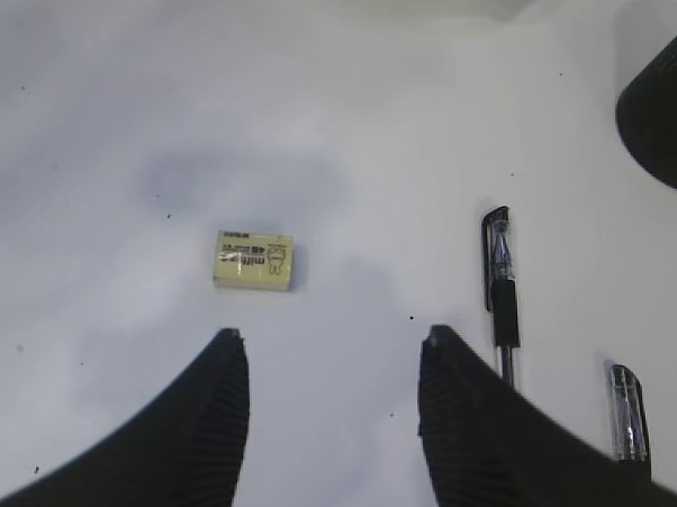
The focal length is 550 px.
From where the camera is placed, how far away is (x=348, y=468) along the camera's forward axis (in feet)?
0.723

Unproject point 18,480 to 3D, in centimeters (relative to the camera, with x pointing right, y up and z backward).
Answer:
(-11.3, -8.0, -20.0)

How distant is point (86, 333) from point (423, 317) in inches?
5.55

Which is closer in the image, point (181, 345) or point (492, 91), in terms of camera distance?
point (181, 345)

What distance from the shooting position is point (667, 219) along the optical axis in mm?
292

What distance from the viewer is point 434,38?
0.314 m

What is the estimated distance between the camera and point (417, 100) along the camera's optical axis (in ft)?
0.967

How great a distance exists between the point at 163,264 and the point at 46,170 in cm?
6.9

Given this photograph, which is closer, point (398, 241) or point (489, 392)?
point (489, 392)

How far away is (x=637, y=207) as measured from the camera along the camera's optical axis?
0.292 meters

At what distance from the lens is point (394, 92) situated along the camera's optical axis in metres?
0.294

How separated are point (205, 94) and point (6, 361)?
14.7 cm

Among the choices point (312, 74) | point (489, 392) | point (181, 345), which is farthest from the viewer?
point (312, 74)

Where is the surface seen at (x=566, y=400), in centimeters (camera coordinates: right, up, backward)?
(9.9, -6.4, -24.6)

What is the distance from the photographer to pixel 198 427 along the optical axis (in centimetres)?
8.0

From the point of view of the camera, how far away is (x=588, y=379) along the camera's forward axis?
0.824ft

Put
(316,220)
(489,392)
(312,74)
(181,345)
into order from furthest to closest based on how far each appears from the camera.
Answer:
(312,74)
(316,220)
(181,345)
(489,392)

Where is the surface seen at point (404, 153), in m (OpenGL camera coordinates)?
(0.034, 0.051, -0.280)

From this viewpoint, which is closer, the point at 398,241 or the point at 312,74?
the point at 398,241

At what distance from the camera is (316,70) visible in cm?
29.1

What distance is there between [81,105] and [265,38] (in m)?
0.100

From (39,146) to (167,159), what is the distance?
0.055 meters

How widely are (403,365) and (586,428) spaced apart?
83 millimetres
